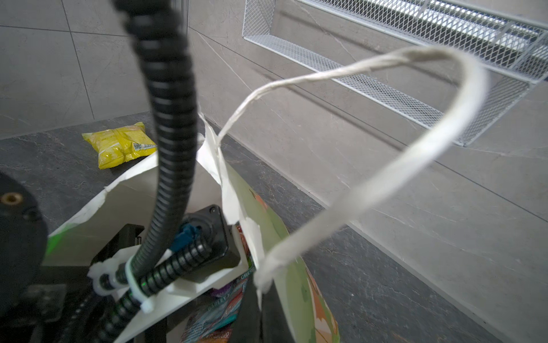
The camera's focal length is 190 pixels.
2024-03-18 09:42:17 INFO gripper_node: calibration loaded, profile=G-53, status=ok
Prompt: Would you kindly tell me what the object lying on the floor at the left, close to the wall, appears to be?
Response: It appears to be a shiny yellow plastic packet.

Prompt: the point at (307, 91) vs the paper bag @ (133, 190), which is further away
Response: The point at (307, 91).

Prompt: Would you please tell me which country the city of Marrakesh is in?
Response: Morocco

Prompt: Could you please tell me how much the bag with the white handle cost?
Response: Sorry, the photo can't show that.

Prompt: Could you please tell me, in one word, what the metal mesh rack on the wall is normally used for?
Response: Storage

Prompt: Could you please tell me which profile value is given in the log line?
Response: The profile value in the log line is G-53.

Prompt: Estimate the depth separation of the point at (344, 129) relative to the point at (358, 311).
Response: 10.7 cm.

